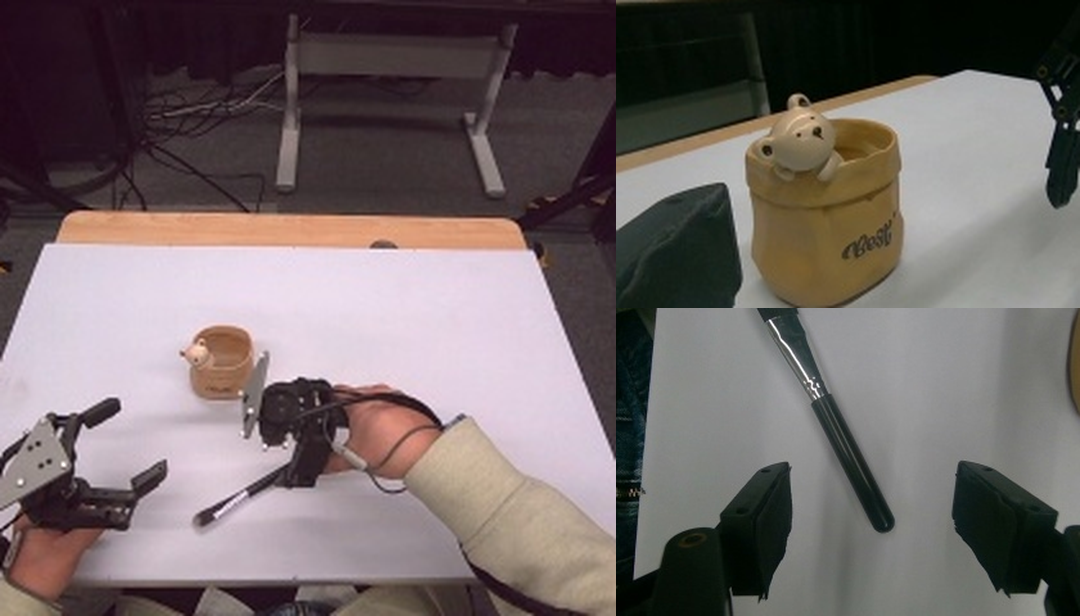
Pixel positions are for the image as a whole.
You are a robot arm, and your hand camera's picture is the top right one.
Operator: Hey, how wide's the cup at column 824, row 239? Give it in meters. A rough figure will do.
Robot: Roughly 0.07m.
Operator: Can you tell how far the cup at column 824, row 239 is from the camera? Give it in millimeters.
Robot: About 211mm.
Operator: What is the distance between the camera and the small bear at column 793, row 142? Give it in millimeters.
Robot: About 181mm.
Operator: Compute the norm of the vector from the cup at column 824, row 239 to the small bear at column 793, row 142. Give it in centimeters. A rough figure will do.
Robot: 5cm
